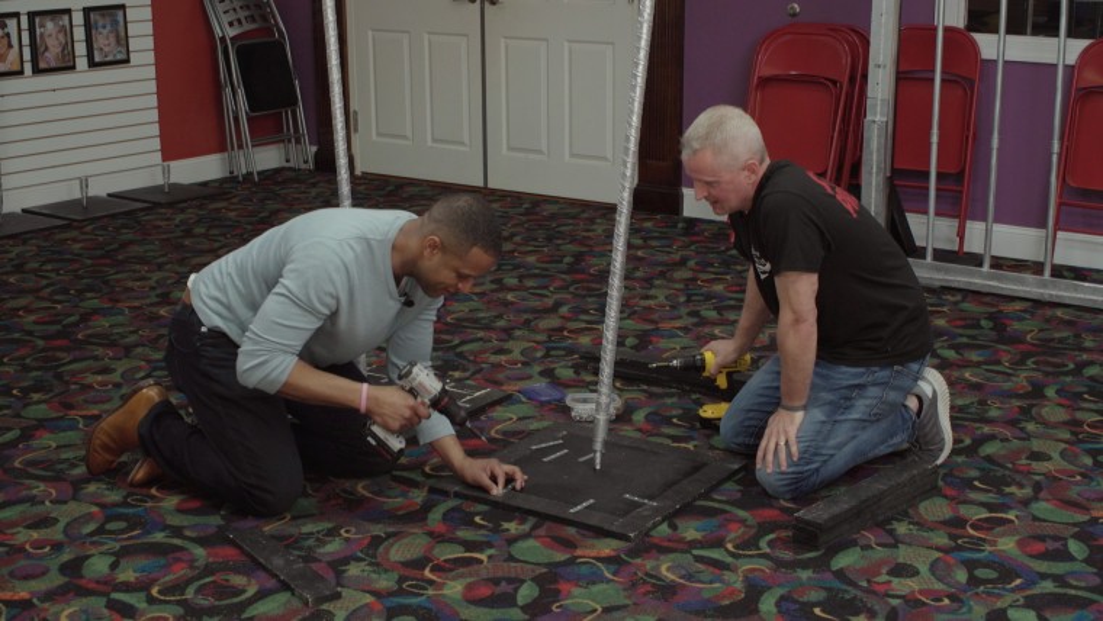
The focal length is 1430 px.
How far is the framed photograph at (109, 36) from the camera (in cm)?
754.7
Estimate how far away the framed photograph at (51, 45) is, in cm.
727.0
